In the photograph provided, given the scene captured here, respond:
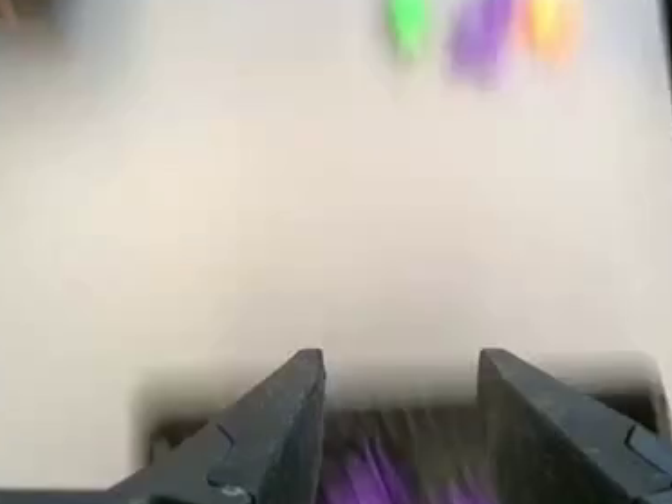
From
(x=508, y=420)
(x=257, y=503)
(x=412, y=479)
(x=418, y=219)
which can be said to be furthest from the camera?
(x=418, y=219)

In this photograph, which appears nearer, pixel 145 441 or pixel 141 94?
pixel 145 441

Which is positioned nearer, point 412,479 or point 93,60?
point 412,479

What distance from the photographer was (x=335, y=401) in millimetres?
214

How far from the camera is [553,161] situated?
260mm

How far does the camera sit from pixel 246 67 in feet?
0.836

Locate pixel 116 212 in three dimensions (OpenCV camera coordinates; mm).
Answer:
(-86, -15, 228)

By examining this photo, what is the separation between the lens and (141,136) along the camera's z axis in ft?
0.785

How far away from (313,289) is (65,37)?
15.1 centimetres

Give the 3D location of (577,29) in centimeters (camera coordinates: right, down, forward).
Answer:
(11.4, -10.5, 28.2)

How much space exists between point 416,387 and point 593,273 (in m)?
0.092

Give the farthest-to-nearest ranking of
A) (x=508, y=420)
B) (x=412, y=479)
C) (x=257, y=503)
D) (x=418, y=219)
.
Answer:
(x=418, y=219) > (x=412, y=479) > (x=508, y=420) > (x=257, y=503)

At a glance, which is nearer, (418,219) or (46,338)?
(46,338)

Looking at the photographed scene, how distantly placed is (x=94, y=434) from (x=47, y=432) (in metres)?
0.016

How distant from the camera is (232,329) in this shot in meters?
0.220

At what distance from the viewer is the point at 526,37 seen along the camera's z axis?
27.7 centimetres

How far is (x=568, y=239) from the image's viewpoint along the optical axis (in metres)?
0.249

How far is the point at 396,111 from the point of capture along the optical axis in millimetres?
258

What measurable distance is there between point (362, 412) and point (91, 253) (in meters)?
0.119

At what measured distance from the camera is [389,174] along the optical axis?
9.77 inches

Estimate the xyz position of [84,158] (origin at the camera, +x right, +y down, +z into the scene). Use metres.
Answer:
(-0.101, -0.037, 0.234)

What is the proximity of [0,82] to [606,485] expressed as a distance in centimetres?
26.2
